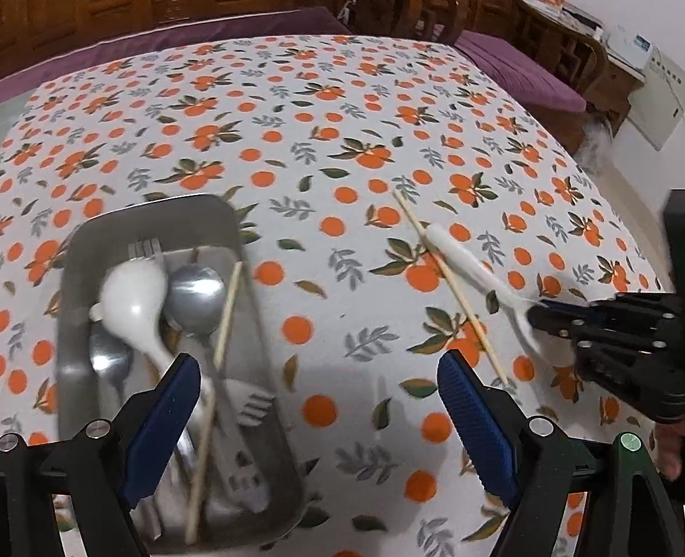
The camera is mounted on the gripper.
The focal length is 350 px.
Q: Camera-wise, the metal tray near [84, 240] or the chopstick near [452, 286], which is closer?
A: the metal tray
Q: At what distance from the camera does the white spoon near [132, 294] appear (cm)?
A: approx. 18.6 centimetres
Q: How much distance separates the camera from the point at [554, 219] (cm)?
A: approx. 34.2 centimetres
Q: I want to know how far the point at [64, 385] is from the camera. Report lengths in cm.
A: approx. 14.1 centimetres
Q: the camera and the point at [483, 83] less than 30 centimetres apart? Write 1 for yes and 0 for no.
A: 0
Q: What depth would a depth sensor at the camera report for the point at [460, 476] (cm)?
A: approx. 19.3 centimetres
